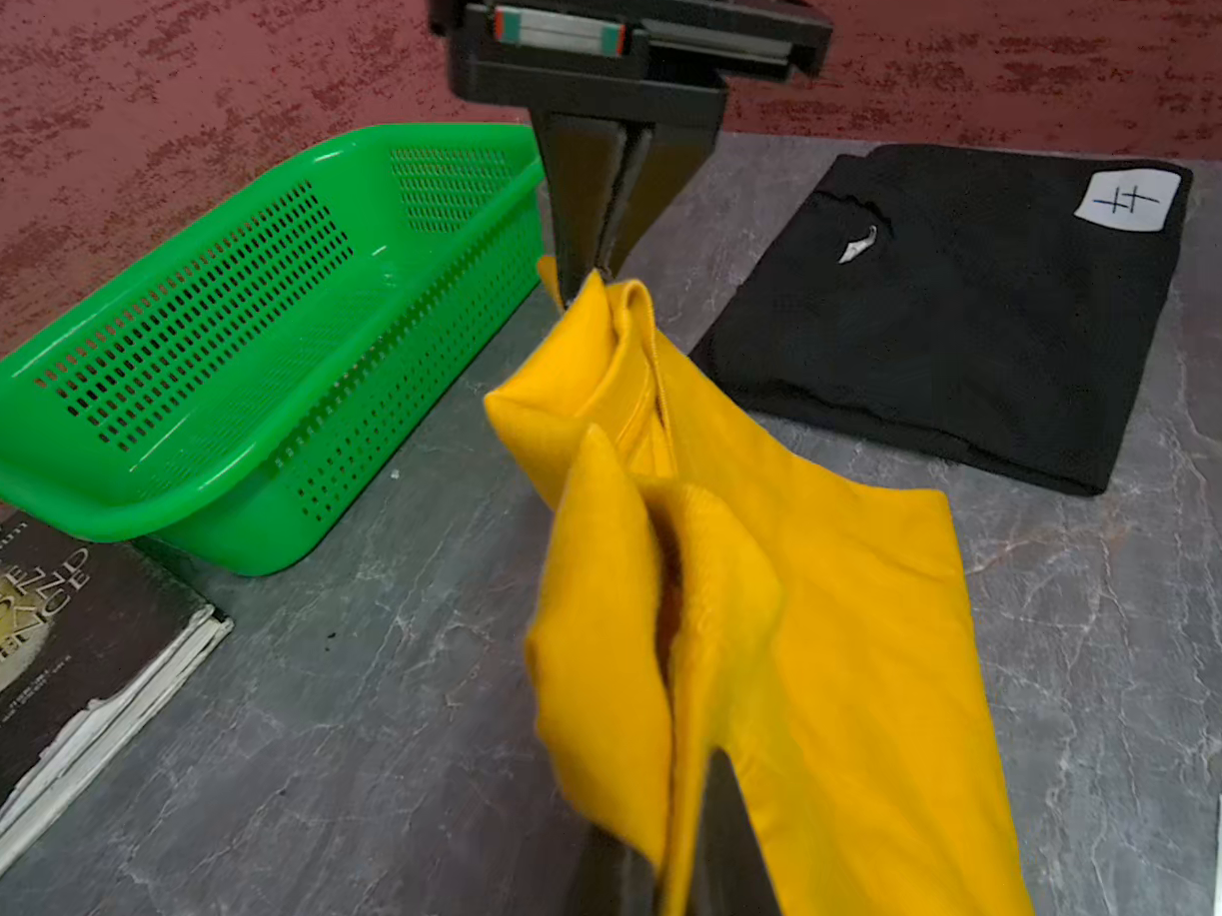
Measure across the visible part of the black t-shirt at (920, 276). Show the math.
Physical span ~ 24.3 cm
Edges: (774, 239), (1152, 337)
Apparent span = sqrt((1152 - 774)**2 + (337 - 239)**2) = 390 px
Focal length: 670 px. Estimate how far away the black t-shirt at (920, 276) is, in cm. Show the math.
Distance from the camera = focal length * physical span / apparent span = 670 * 24.3 / 390 = 41.7 cm
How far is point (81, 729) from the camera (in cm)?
32.5
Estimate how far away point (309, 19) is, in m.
0.619
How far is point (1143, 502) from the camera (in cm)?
31.4
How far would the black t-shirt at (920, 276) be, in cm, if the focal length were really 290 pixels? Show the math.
Distance from the camera = focal length * physical span / apparent span = 290 * 24.3 / 390 = 18.1 cm
